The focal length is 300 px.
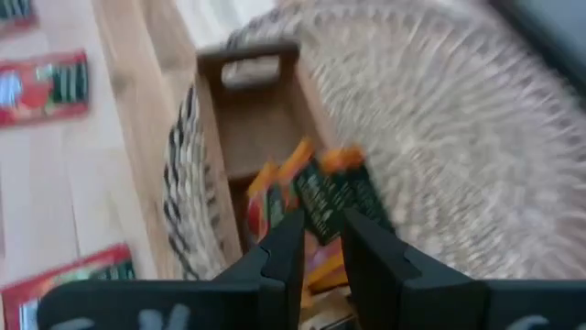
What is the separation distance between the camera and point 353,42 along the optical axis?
0.953 ft

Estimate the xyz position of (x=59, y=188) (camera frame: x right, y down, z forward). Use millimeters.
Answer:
(-173, 16, 216)

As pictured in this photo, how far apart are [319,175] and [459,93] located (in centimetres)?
19.4

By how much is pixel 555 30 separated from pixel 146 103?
1.314 feet

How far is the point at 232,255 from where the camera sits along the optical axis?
156 millimetres

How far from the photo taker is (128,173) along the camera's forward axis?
224 mm

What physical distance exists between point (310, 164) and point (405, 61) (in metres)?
0.186

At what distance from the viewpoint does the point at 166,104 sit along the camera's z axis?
0.252 m

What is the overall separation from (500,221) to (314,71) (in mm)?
195

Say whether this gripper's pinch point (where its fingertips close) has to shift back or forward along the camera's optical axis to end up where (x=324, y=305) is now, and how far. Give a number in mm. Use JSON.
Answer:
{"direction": "forward", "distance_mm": 23}

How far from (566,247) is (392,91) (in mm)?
177

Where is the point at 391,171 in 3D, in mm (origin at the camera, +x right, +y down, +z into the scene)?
(76, 4, 232)

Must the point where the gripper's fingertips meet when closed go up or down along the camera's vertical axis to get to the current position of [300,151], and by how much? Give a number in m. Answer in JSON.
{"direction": "up", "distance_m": 0.027}

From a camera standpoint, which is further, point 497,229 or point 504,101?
point 504,101

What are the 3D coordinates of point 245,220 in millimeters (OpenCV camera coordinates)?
(-27, 30, 167)

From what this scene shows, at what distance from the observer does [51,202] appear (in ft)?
0.693

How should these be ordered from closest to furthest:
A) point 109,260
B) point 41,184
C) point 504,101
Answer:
point 109,260 < point 41,184 < point 504,101

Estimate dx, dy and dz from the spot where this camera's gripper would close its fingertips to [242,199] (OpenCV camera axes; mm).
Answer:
(-41, 0, 64)

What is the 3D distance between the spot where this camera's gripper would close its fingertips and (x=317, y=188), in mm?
45

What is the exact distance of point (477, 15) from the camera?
32.3cm

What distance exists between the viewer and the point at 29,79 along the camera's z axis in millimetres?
250

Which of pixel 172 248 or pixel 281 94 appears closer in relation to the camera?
pixel 172 248

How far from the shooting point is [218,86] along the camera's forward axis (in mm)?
206

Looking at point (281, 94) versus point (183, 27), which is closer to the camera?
point (281, 94)

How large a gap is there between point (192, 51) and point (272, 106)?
107 mm

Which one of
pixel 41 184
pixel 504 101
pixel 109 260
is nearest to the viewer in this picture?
pixel 109 260

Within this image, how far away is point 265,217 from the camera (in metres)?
0.149
